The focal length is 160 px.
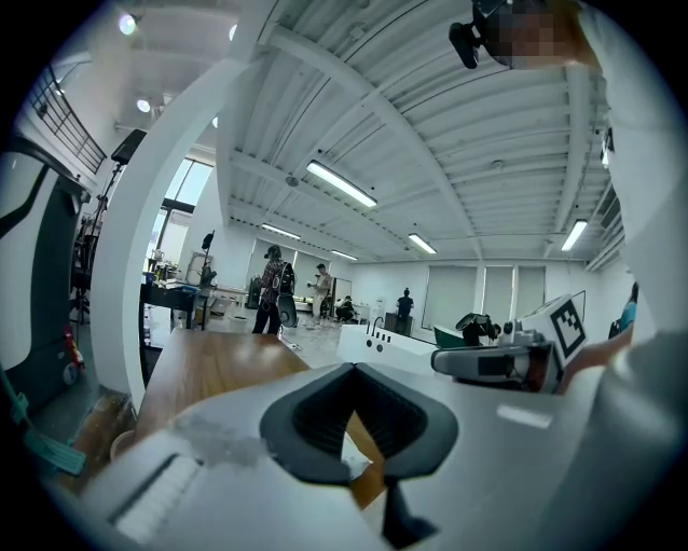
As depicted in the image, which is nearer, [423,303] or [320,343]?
[320,343]

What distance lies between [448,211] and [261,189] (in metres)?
3.778

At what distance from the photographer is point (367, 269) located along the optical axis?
215.05 inches

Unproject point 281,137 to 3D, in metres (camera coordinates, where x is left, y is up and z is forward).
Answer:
(0.832, 1.843, 1.725)

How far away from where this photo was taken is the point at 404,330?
4301 millimetres

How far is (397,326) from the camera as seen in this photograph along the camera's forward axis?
4.355 meters

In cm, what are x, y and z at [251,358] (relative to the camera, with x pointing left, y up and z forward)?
(40.9, -36.5, 61.9)

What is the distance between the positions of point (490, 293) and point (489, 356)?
4960 mm

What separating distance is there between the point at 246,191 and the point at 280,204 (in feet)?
2.828

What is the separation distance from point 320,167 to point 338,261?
3.455 m

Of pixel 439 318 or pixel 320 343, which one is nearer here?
pixel 320 343

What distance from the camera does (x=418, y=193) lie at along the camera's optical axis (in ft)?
7.795

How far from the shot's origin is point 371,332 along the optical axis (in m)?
2.383

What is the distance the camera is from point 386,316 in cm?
470.9

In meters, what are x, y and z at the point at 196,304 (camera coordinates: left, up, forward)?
(1.281, -0.247, 1.129)

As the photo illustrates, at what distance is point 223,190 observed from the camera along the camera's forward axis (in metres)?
2.732

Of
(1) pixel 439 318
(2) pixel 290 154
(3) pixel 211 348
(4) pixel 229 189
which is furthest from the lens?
(1) pixel 439 318

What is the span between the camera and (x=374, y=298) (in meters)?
5.113

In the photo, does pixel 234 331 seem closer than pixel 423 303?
Yes

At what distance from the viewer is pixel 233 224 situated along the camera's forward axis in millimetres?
4849

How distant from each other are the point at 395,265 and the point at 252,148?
462.4 centimetres

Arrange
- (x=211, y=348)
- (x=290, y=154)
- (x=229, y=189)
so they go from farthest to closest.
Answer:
(x=229, y=189) → (x=290, y=154) → (x=211, y=348)

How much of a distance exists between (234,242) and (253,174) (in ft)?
10.330
